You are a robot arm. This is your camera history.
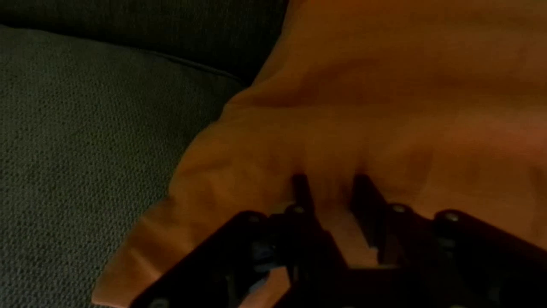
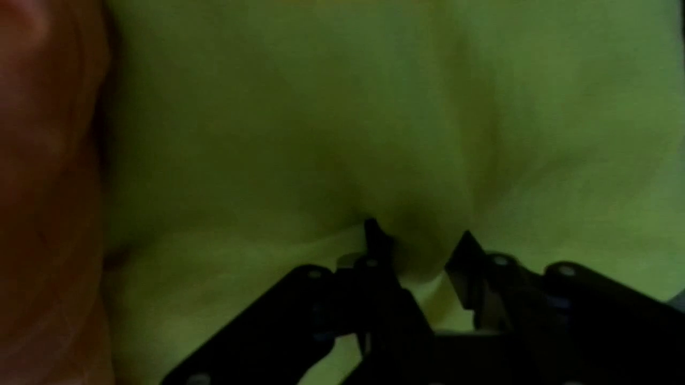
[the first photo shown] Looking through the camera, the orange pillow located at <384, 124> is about 16.2 centimeters away.
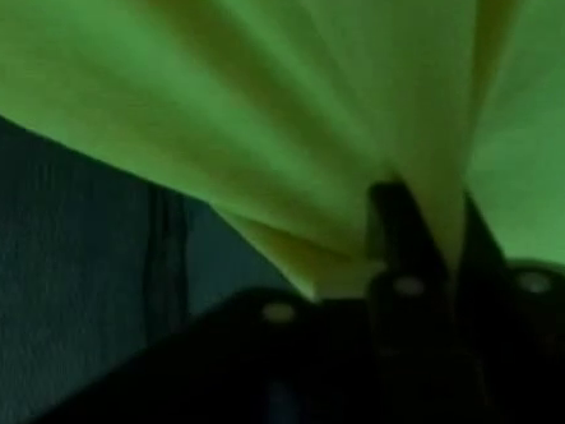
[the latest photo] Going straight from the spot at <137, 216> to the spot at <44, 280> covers 5.2 centimeters.
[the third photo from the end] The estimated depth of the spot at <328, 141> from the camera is 16.3 centimeters.
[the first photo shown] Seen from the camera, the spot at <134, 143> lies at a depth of 23.9 centimeters.
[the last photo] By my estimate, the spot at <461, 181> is 16.9 centimeters from the camera.
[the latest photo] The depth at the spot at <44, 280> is 34.7 centimeters.
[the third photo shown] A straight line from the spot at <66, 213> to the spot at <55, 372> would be 6.3 centimeters long.
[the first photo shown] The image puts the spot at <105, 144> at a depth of 23.0 centimeters.
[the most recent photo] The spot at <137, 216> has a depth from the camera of 38.4 centimeters.
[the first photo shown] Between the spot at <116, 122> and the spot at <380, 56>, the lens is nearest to the spot at <380, 56>.
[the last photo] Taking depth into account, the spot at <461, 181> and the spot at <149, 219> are 23.7 centimeters apart.
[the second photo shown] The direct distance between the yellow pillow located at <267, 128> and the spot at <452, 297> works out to 11.0 centimeters.
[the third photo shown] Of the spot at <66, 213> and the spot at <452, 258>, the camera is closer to the spot at <452, 258>.
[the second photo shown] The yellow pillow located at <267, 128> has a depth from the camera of 15.2 centimeters.
